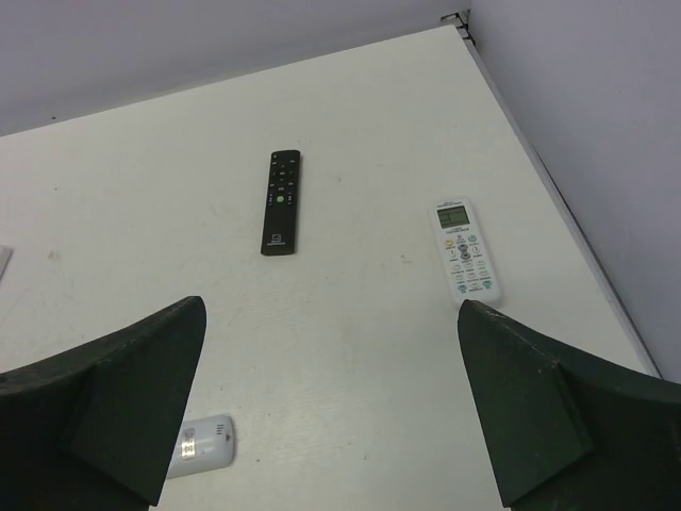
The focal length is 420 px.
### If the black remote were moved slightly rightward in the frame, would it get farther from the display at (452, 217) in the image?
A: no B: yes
A

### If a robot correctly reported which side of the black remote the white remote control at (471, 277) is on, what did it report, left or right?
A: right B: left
A

